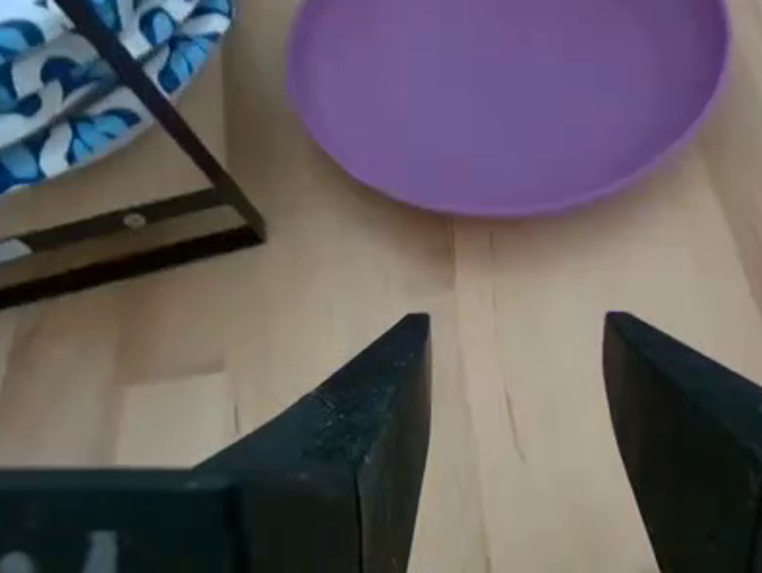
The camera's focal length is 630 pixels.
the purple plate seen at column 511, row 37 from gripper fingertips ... 22.7 centimetres
